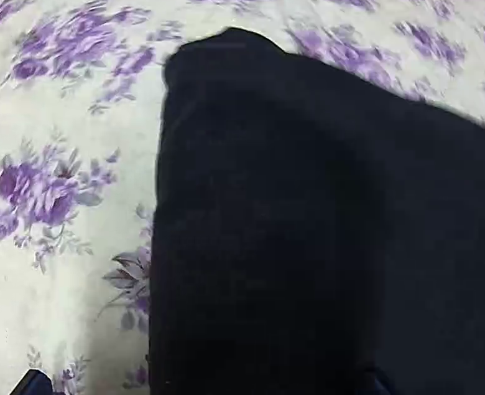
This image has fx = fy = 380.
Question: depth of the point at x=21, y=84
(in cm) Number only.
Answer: 17.3

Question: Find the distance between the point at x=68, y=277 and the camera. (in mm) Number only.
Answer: 128

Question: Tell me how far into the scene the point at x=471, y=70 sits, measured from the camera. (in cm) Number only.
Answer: 24.6

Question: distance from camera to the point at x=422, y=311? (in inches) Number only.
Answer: 4.7

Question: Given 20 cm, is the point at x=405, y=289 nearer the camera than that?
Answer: yes

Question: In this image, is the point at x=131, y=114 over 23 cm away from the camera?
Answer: no

